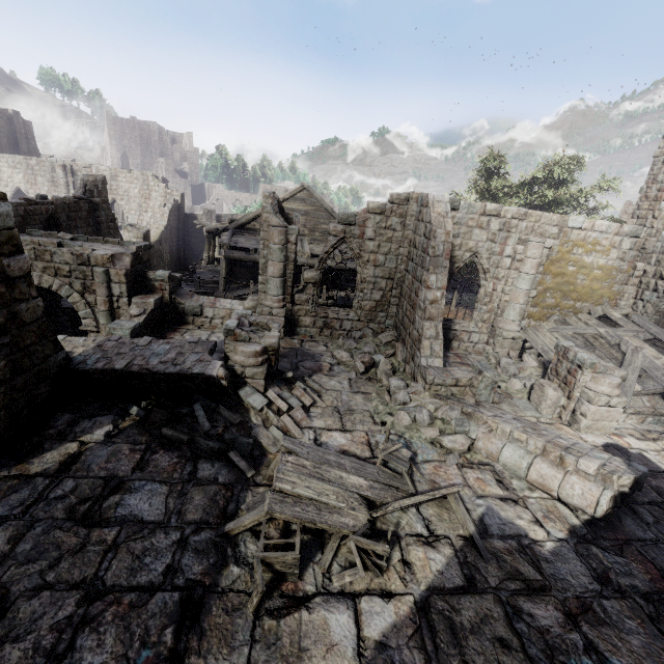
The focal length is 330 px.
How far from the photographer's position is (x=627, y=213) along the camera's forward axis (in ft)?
86.5

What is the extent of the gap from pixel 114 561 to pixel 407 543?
14.9 feet

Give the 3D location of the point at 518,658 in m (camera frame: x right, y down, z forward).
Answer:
(2.45, 4.30, 4.37)

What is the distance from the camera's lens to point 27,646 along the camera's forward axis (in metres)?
3.86

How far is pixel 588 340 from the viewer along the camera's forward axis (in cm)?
1298

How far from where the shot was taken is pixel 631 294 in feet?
46.3

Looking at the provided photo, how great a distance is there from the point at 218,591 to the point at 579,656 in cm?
498

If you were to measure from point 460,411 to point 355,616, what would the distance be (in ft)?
18.4

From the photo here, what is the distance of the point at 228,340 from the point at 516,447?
24.1 feet

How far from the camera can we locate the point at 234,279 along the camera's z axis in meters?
20.8

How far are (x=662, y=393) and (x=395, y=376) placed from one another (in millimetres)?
8520

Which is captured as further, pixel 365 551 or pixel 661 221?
pixel 661 221

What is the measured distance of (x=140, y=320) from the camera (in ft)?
37.9

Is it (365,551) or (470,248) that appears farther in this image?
(470,248)

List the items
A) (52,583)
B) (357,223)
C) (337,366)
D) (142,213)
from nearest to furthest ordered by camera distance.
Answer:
(52,583) < (337,366) < (357,223) < (142,213)

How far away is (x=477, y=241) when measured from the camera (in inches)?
517

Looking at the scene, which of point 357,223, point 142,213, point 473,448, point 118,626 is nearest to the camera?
point 118,626

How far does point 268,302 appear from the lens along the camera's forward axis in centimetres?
1291

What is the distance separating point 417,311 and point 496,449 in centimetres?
482

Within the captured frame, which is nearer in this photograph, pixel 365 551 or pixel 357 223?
pixel 365 551

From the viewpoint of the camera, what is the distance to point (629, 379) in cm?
1081

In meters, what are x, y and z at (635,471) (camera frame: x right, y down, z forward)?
(6.21, 2.86, 6.80)

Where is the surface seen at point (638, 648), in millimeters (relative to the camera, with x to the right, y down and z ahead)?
(4293, 4438, 4648)
